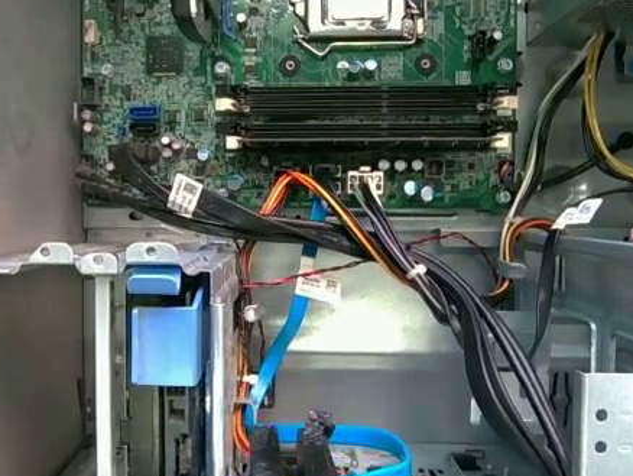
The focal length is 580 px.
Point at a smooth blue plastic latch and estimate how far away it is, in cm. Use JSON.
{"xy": [165, 334], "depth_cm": 18.9}
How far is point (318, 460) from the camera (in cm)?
13.6
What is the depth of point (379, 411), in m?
0.342
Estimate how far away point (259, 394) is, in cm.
27.2
